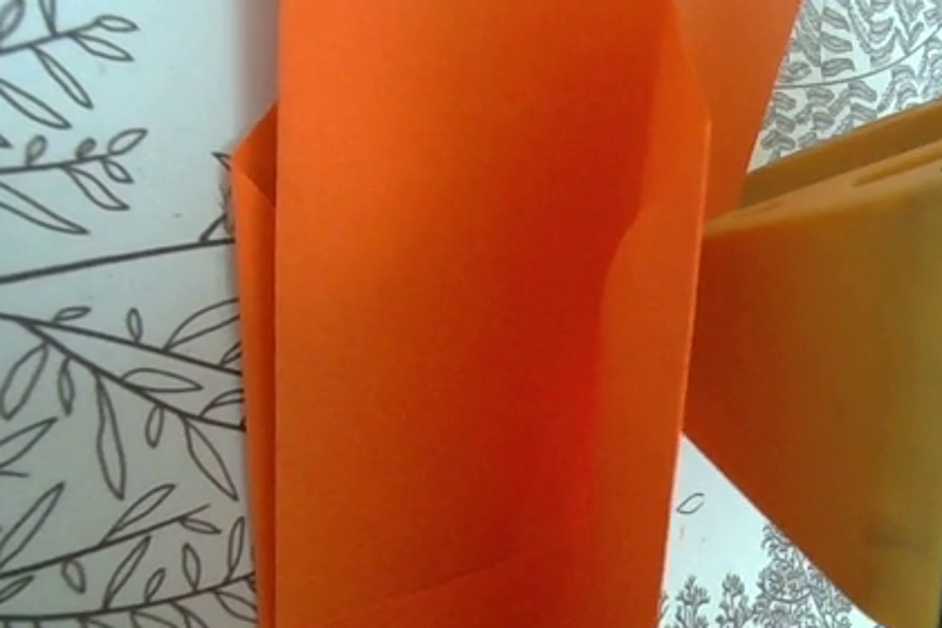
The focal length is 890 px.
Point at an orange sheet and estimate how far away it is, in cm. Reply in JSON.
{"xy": [539, 25], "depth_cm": 9.2}
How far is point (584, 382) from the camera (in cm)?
10.0
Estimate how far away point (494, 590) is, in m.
0.094
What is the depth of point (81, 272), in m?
0.064
